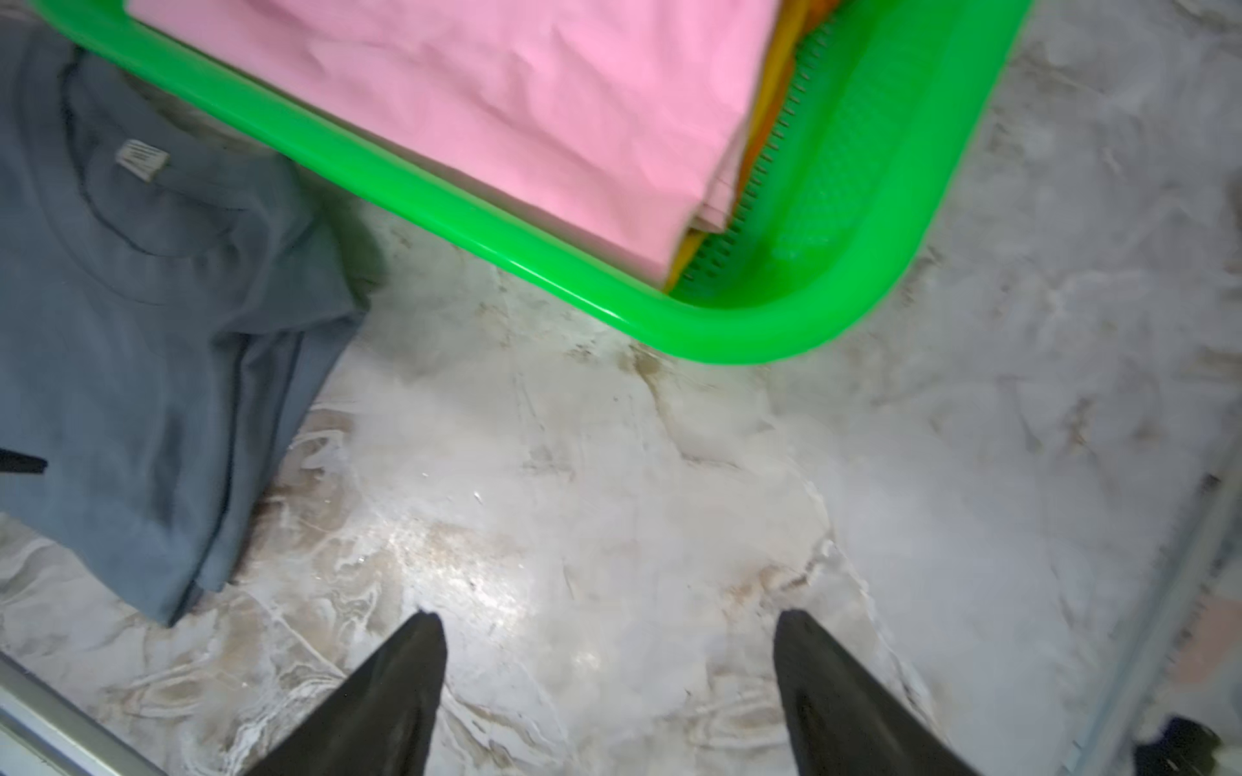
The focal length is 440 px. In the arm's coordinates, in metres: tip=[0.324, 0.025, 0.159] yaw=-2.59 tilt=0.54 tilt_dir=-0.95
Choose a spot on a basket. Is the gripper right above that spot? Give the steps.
Basket: at (740, 335)
Where the gripper would land: (626, 507)
Gap right in the picture ≈ 0.040 m
Gap up in the picture ≈ 0.071 m
Picture right, in the arm's axes = (cos(yaw), sin(yaw)) = (cos(-2.59), sin(-2.59)) = (-0.852, -0.524)
Picture up, in the arm's axes = (-sin(yaw), cos(yaw)) = (0.524, -0.852)
Move = gap right × picture right + gap up × picture up = 0.040 × (-0.852, -0.524) + 0.071 × (0.524, -0.852) = (0.003, -0.081) m
New position = tip + move = (0.324, 0.025) + (0.003, -0.081) = (0.327, -0.056) m
Distance to move = √(0.003² + (-0.081)²) = 0.081 m
Lined up (within 0.02 m)? 0.081 ≥ 0.02, so no
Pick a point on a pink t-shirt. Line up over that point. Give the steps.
Pink t-shirt: at (503, 101)
Where the gripper would land: (626, 507)
Gap right in the picture ≈ -0.050 m
Gap up in the picture ≈ 0.167 m
Picture right, in the arm's axes = (cos(yaw), sin(yaw)) = (cos(-2.59), sin(-2.59)) = (-0.852, -0.524)
Picture up, in the arm's axes = (-sin(yaw), cos(yaw)) = (0.524, -0.852)
Move = gap right × picture right + gap up × picture up = -0.050 × (-0.852, -0.524) + 0.167 × (0.524, -0.852) = (0.130, -0.116) m
New position = tip + move = (0.324, 0.025) + (0.130, -0.116) = (0.454, -0.091) m
Distance to move = √(0.130² + (-0.116)²) = 0.174 m
Already lined up (within 0.02 m)? 0.174 ≥ 0.02, so no
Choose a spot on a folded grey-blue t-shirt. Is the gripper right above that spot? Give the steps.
Folded grey-blue t-shirt: at (135, 303)
Where the gripper would land: (626, 507)
Gap right in the picture ≈ -0.278 m
Gap up in the picture ≈ 0.105 m
Picture right, in the arm's axes = (cos(yaw), sin(yaw)) = (cos(-2.59), sin(-2.59)) = (-0.852, -0.524)
Picture up, in the arm's axes = (-sin(yaw), cos(yaw)) = (0.524, -0.852)
Move = gap right × picture right + gap up × picture up = -0.278 × (-0.852, -0.524) + 0.105 × (0.524, -0.852) = (0.292, 0.056) m
New position = tip + move = (0.324, 0.025) + (0.292, 0.056) = (0.616, 0.081) m
Distance to move = √(0.292² + 0.056²) = 0.297 m
Lined up (within 0.02 m)? 0.297 ≥ 0.02, so no
